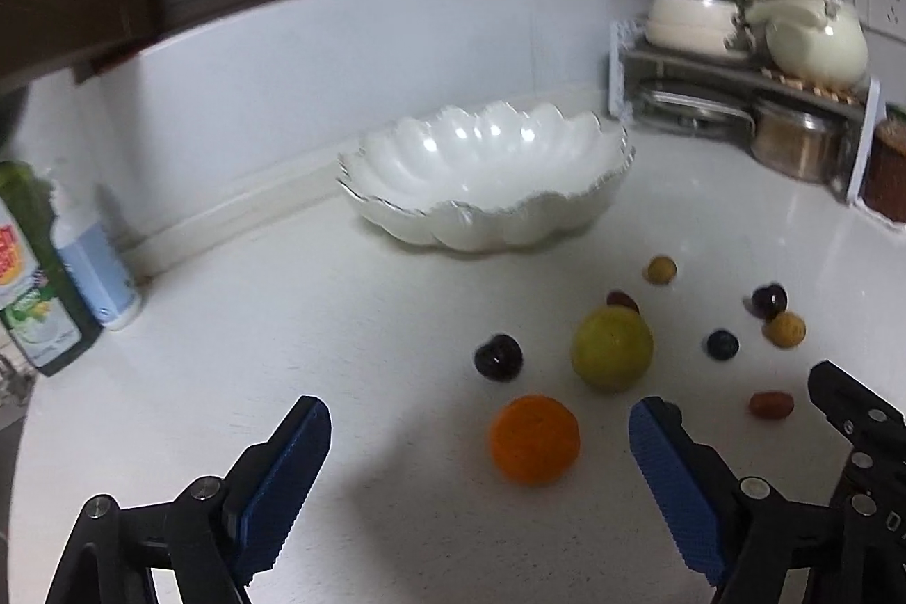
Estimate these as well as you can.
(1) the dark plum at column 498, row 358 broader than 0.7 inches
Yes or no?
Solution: Yes.
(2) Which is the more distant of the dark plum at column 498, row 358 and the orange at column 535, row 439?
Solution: The dark plum.
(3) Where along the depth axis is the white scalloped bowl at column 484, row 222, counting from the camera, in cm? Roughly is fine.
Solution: Around 30 centimetres.
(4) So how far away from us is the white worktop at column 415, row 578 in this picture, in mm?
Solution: Around 164 millimetres.
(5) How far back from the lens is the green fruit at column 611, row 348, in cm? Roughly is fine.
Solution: Around 22 centimetres.
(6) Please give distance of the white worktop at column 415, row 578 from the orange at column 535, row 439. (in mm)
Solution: Around 89 millimetres.
